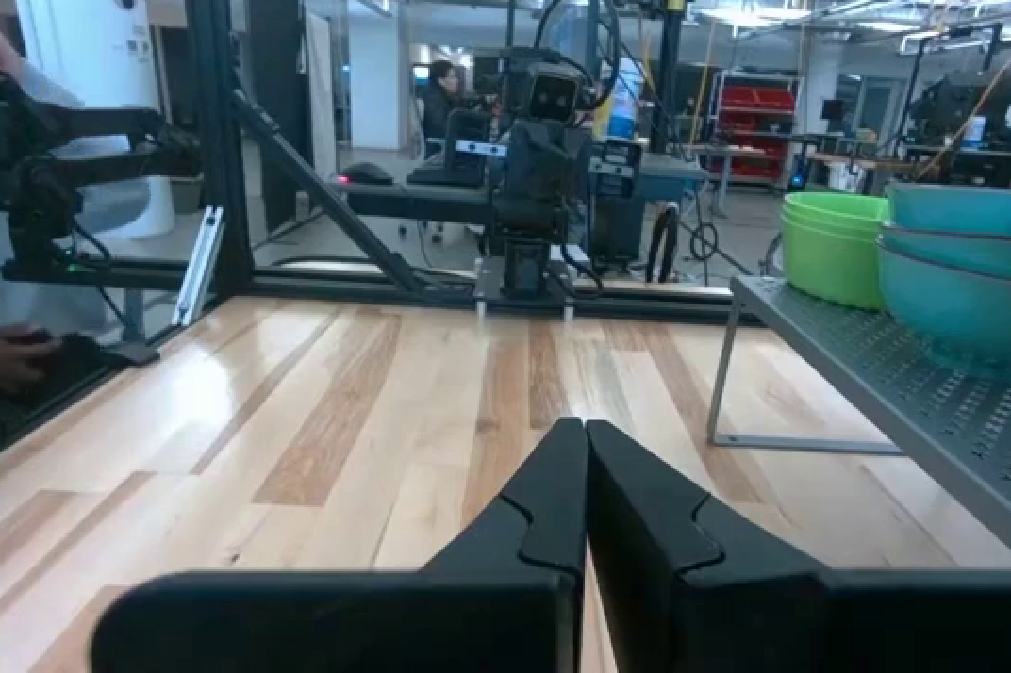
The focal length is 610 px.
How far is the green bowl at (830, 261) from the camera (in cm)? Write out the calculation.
Actual span ≈ 4.1 cm
Edge pixels: (825, 298), (840, 236)
Apparent span = √((840 - 825)² + (298 - 236)²) = 64 px
Depth = focal length · actual span / apparent span = 610 · 4.1 / 64 = 39.1 cm
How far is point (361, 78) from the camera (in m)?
3.619
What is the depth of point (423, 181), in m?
1.225
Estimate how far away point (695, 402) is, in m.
0.557
